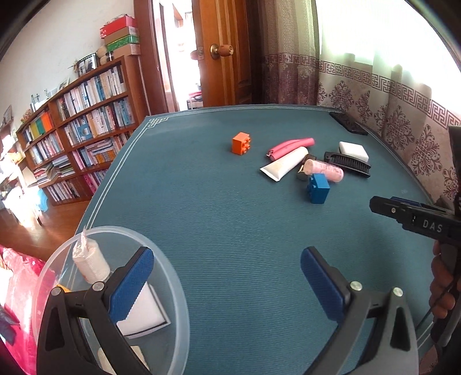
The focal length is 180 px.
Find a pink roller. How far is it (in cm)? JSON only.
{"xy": [281, 150], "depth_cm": 29.8}
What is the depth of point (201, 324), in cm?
13.5
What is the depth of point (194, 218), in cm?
22.9
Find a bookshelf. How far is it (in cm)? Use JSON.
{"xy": [85, 147], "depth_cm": 108.8}
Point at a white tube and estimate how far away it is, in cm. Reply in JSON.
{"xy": [282, 166], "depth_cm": 27.3}
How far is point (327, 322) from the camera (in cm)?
12.1
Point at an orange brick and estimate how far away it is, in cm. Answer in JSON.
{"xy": [241, 142], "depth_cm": 30.4}
